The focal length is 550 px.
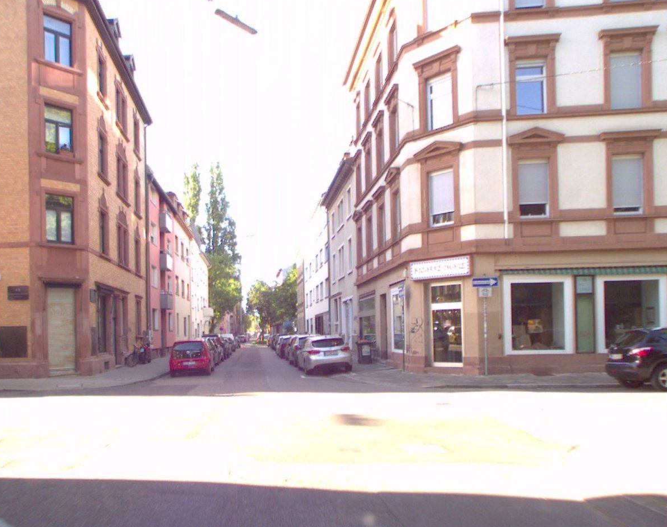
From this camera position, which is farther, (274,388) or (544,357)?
(544,357)

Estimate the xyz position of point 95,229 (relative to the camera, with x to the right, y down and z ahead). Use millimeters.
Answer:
(-9488, -1372, 20879)

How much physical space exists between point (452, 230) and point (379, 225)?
6.38 m

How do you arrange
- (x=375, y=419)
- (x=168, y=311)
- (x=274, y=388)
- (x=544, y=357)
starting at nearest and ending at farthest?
(x=375, y=419) → (x=274, y=388) → (x=544, y=357) → (x=168, y=311)

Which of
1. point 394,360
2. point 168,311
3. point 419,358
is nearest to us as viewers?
point 419,358

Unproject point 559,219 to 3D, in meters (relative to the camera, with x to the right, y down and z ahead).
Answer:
(6.98, -1.26, 19.02)

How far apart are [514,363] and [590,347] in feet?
7.98

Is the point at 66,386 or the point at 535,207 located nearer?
the point at 66,386

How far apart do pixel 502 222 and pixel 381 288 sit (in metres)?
7.21

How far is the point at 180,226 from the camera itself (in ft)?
152

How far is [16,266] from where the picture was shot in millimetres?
18056

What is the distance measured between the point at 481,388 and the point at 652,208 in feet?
27.5

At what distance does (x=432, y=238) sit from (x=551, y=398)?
8365 mm

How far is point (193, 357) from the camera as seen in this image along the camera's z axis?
816 inches

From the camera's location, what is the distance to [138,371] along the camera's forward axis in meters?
22.4

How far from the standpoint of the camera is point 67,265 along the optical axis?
62.6 feet

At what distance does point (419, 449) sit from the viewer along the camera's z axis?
7145mm

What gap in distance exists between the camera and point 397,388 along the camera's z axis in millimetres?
15794

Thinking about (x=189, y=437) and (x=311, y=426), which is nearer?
(x=189, y=437)

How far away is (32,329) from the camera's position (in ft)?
58.5

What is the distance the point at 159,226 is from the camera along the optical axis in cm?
3604

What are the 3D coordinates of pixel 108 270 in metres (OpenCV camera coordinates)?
(-9.73, 0.24, 22.60)

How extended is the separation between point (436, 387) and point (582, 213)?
7.60 m
